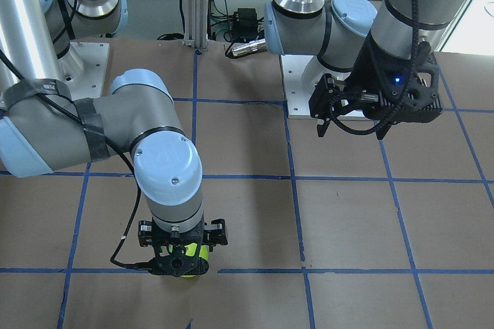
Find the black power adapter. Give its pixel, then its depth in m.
(247, 17), 2.218 m
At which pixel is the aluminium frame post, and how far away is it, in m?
(196, 7), 1.087 m
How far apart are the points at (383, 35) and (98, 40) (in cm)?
92.9
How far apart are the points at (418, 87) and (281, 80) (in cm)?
72.6
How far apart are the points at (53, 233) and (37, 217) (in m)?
0.061
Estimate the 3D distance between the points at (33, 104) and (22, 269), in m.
0.467
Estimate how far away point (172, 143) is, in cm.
46.8
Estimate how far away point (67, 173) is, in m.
0.952
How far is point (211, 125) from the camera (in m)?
1.048
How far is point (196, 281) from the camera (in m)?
0.836
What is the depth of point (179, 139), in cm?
47.1
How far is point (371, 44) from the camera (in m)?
0.470
